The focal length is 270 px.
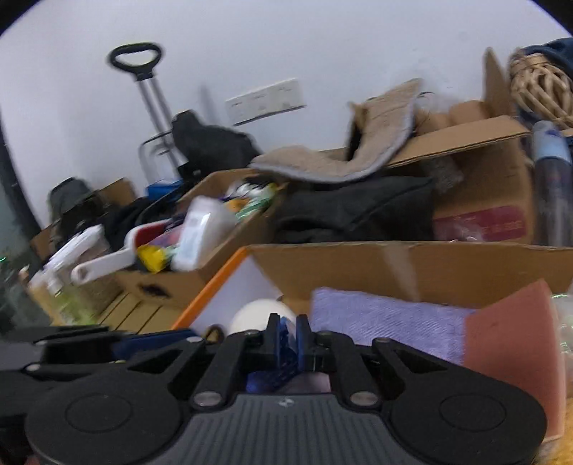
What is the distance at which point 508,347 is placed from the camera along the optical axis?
0.109 m

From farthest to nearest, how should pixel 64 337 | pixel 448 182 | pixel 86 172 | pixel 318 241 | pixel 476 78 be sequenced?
pixel 86 172, pixel 476 78, pixel 448 182, pixel 318 241, pixel 64 337

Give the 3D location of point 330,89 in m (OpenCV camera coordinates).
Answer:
(0.116, -0.458, 0.609)

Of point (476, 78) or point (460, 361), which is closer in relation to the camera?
point (460, 361)

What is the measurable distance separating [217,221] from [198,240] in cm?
2.8

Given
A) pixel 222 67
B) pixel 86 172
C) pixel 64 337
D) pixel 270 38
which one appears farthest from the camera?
pixel 86 172

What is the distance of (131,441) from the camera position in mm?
36

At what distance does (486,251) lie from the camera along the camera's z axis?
15.9cm

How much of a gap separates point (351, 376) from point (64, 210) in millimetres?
1530

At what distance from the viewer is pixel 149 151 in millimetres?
965

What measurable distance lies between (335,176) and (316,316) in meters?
0.166

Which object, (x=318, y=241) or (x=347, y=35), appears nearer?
(x=318, y=241)

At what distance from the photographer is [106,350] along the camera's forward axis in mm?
132

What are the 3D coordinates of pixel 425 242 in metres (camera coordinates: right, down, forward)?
(0.105, -0.012, 0.183)

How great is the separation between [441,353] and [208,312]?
0.593ft

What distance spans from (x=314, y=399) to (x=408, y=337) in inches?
5.34

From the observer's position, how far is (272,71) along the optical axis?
0.626 meters

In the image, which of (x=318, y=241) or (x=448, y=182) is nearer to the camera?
(x=318, y=241)

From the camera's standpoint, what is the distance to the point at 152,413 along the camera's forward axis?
4.6 centimetres

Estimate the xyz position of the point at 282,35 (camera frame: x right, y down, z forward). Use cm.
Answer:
(-1.4, -61.7, 54.4)

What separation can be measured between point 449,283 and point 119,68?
794 mm

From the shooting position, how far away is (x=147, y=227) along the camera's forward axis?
0.375 meters

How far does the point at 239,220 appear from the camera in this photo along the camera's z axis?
0.314 metres
